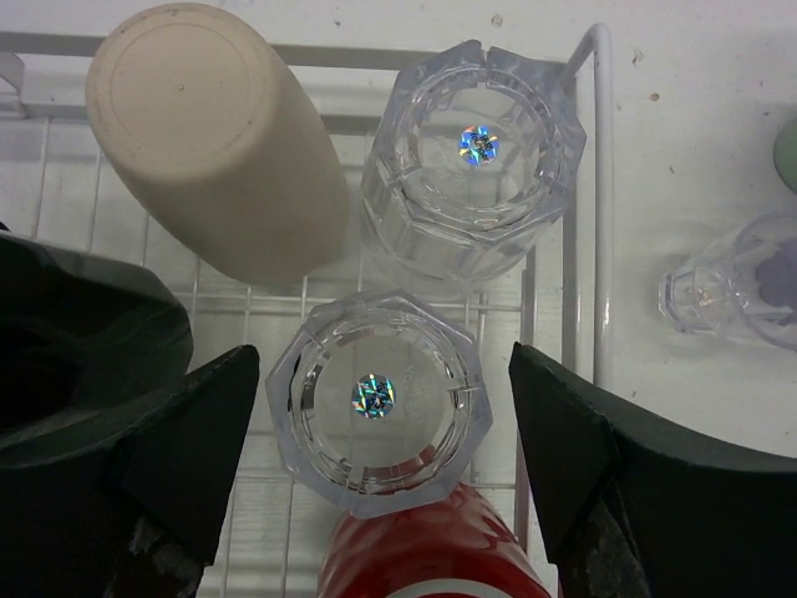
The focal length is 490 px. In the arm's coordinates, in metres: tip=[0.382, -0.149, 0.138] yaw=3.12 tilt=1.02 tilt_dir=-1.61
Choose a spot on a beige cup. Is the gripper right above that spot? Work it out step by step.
Beige cup: at (206, 125)
Where the gripper would land: (379, 383)
Offset right in the picture ≈ -0.045 m
Offset up in the picture ≈ 0.065 m
Picture right, in the arm's axes = (cos(yaw), sin(yaw)) = (cos(3.12), sin(3.12)) = (-1.000, 0.022)
Picture up, in the arm's axes = (-sin(yaw), cos(yaw)) = (-0.022, -1.000)
Move = offset right × picture right + offset up × picture up = -0.045 × (-1.000, 0.022) + 0.065 × (-0.022, -1.000) = (0.044, -0.066) m
New position = tip + move = (0.382, -0.149) + (0.044, -0.066) = (0.426, -0.215) m
Distance to move = √(0.044² + (-0.066)²) = 0.079 m
Lined up (within 0.02 m)? 0.079 ≥ 0.02, so no
